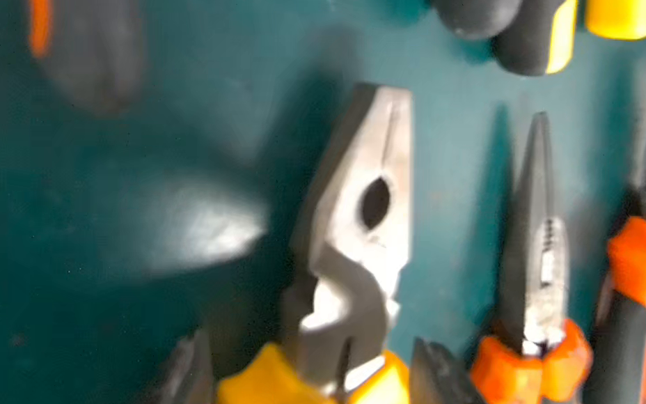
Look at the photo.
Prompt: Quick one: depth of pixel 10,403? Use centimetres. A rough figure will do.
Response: 9 centimetres

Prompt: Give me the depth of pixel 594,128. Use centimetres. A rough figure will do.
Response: 16 centimetres

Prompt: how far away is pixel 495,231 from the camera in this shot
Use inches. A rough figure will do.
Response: 6 inches

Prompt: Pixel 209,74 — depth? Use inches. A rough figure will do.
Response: 3 inches

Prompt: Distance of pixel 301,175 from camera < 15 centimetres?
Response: Yes

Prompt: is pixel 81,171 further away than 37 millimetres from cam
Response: Yes

